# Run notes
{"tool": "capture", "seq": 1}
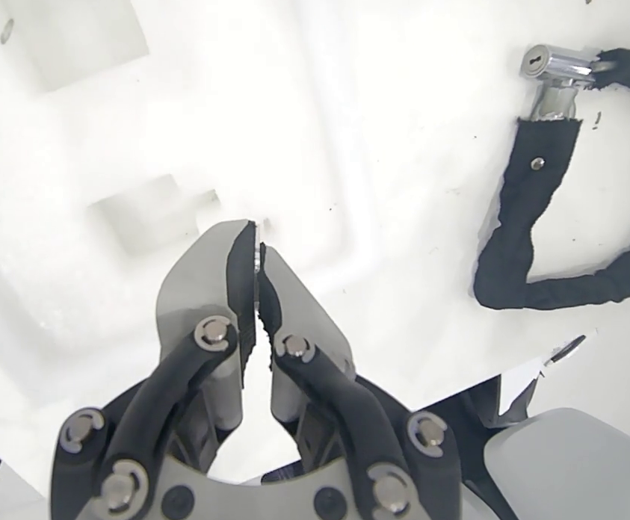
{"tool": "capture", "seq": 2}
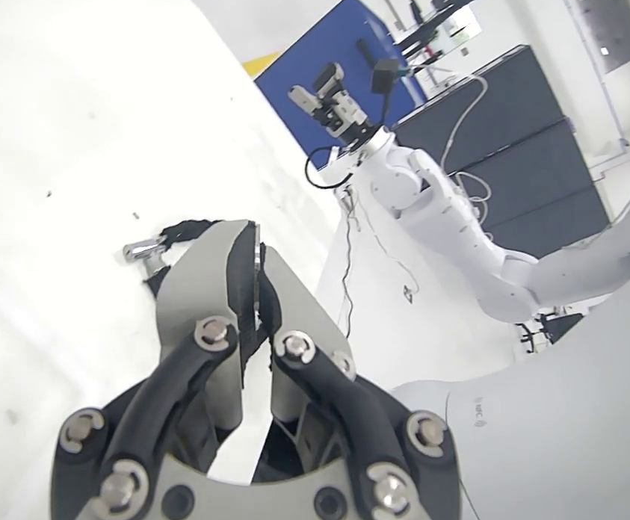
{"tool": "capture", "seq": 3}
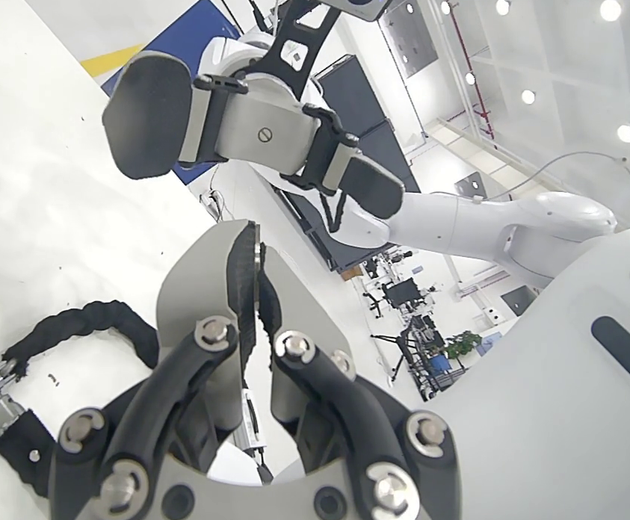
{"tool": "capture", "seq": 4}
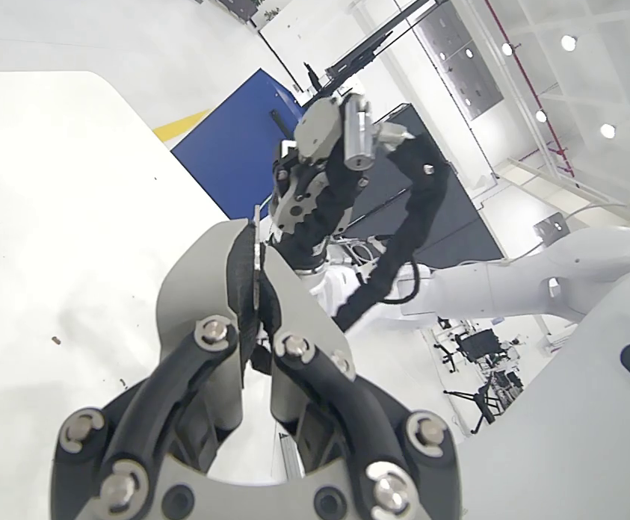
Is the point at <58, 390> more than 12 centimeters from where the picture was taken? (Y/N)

Y

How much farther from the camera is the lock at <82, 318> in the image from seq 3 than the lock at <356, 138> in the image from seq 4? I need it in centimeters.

4.9 centimeters

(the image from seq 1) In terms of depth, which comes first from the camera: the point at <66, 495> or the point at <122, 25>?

the point at <66, 495>

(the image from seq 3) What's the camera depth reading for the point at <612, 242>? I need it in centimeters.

about 41.0 centimeters

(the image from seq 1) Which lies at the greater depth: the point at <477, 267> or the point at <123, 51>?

the point at <477, 267>

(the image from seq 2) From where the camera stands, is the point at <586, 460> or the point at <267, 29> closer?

the point at <586, 460>

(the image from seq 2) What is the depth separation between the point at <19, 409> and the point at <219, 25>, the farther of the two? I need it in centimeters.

about 190.7 centimeters

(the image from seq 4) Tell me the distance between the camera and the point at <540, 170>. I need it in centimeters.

about 689.3 centimeters

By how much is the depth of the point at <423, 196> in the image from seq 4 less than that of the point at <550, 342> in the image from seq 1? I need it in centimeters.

10.7 centimeters

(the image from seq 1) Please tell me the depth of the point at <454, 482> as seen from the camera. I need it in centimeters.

about 7.1 centimeters

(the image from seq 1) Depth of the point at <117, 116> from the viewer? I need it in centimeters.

about 13.7 centimeters

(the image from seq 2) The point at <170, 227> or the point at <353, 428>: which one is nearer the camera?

the point at <353, 428>

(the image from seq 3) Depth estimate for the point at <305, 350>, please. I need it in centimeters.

about 8.7 centimeters

